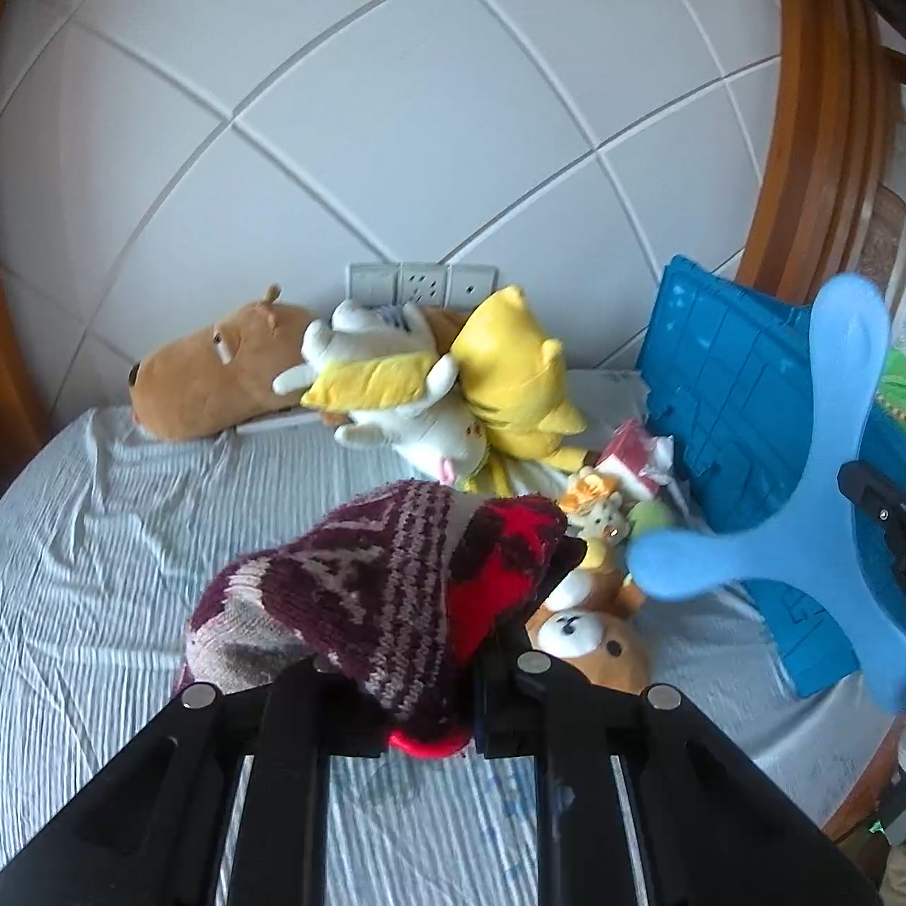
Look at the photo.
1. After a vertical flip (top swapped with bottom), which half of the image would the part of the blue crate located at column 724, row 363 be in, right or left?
right
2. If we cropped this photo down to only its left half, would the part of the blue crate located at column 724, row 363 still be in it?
no
